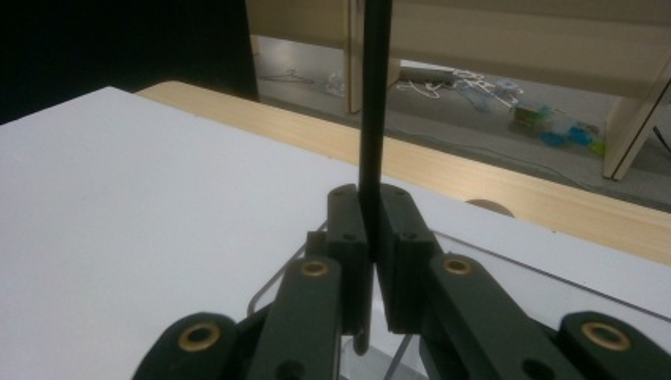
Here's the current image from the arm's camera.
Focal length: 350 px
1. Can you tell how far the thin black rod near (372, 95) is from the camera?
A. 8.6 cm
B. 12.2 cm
A. 8.6 cm
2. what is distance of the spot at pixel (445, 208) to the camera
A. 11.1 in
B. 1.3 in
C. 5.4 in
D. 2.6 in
A. 11.1 in
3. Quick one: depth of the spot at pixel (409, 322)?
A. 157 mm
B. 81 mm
B. 81 mm
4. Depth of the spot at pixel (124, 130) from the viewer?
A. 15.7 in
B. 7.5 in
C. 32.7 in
A. 15.7 in
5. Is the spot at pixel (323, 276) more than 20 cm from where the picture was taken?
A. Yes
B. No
B. No
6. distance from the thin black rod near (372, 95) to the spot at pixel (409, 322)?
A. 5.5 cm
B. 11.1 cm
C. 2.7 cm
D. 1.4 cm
A. 5.5 cm
